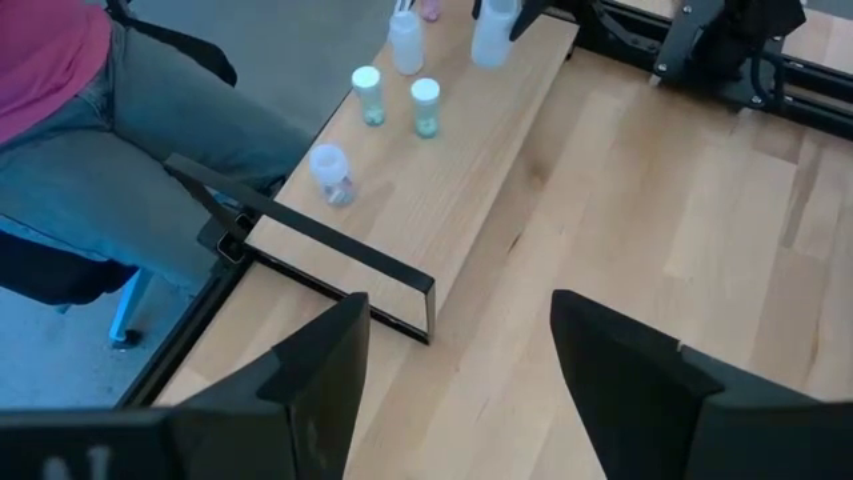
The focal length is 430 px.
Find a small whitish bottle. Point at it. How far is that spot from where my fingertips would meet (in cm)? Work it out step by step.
Where the fingertips would meet: at (471, 311), depth ≈ 10.9 cm
Small whitish bottle: at (327, 159), depth ≈ 36.8 cm
Forward = object depth - fingertip depth = 36.8 - 10.9 = 25.9 cm
Right of the fingertips ≈ -9.9 cm
Down from the fingertips ≈ -8.7 cm
Total distance = √(forward² + right² + down²) = √(25.9² + (-9.9)² + (-8.7)²) = 29.1 cm
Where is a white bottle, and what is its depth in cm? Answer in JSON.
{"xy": [404, 26], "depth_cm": 43.3}
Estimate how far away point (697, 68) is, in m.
0.498
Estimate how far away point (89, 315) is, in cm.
125.3
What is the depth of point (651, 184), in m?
0.470
